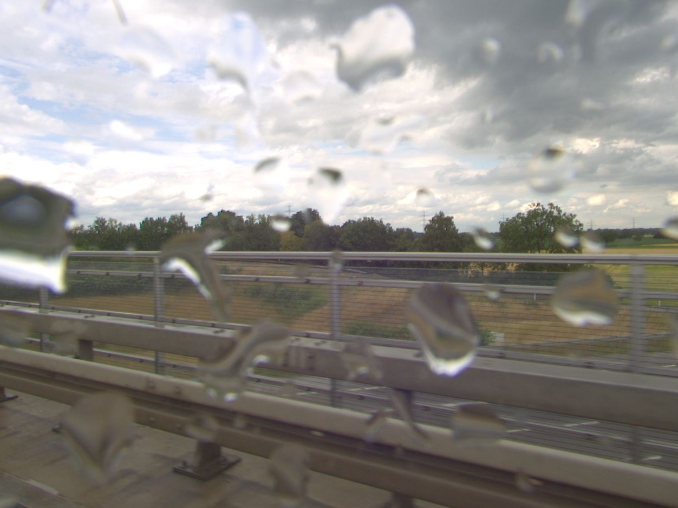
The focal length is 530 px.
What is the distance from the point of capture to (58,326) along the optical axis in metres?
4.01

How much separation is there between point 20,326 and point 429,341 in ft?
127

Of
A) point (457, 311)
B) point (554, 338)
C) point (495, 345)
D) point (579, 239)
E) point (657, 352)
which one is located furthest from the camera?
point (579, 239)

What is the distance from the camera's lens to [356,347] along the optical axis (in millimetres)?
42134

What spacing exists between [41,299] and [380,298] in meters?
68.7

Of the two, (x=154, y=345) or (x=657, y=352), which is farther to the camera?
(x=154, y=345)

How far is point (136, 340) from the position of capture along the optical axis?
46.1m

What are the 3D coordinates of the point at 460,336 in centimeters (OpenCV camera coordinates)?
(944, 620, 4168)

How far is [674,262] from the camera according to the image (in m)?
2.85

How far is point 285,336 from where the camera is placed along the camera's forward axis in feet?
170

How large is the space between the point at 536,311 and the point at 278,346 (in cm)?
3677

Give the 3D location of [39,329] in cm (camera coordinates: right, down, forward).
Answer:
(-233, 56, 414)

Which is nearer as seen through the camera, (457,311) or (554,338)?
(554,338)

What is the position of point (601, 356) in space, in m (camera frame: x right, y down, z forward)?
(19.05, 7.18, 38.96)

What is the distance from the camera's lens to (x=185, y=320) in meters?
4.88

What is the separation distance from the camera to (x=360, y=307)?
69520 mm

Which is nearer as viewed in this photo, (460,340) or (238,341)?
(460,340)

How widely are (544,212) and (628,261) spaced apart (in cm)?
8234

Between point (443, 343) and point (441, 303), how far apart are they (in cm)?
2814

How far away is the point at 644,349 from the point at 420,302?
33.9 m

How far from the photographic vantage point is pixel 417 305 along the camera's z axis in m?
70.6

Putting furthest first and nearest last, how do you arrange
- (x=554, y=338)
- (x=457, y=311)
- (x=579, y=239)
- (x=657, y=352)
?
(x=579, y=239), (x=457, y=311), (x=554, y=338), (x=657, y=352)

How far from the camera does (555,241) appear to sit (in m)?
76.0
